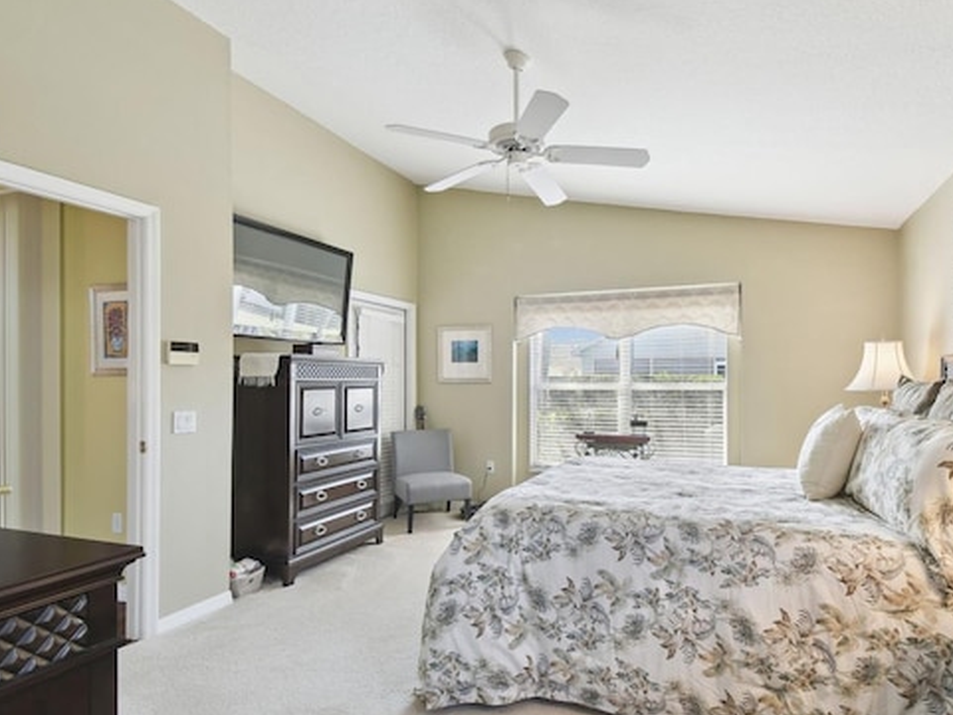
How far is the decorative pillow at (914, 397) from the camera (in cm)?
274.0
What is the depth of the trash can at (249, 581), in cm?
331.1
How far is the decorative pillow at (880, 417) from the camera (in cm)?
251.0
